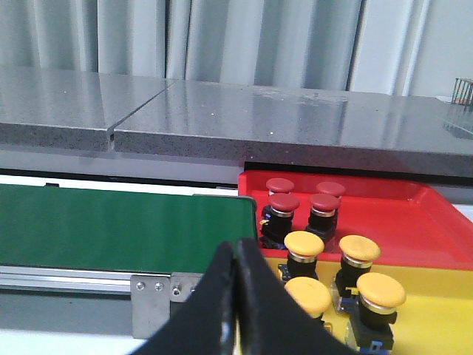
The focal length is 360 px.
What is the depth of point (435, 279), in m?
0.400
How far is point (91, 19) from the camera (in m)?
1.150
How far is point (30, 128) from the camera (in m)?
0.592
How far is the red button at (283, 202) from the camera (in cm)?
43.4
